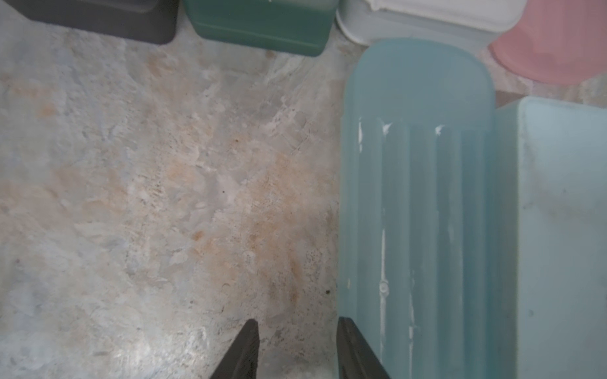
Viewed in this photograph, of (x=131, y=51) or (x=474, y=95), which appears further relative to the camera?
(x=474, y=95)

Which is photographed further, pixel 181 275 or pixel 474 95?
pixel 474 95

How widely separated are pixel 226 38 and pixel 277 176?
2.71 inches

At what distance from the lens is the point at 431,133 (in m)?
0.121

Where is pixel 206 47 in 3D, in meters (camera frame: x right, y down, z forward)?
(-0.049, -0.066, 0.113)

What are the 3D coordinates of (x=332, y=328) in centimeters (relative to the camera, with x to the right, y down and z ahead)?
(1.4, 6.6, 10.9)

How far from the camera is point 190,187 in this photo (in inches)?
4.19

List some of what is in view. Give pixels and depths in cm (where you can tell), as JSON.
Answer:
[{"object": "light blue case", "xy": [569, 233]}, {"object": "teal ribbed case", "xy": [414, 198], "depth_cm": 11.7}]

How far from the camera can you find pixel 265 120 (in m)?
0.115

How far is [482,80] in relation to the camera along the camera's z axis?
0.423 ft

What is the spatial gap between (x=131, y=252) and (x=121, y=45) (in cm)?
9.2

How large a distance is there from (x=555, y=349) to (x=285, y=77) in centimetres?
18.6

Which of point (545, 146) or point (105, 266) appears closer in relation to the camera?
point (105, 266)

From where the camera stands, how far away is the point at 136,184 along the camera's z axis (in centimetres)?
10.3

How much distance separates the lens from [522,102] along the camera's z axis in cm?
12.0

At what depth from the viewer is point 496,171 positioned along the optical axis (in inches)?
4.99

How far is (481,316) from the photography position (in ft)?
0.385

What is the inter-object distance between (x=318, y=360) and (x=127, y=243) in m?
0.106
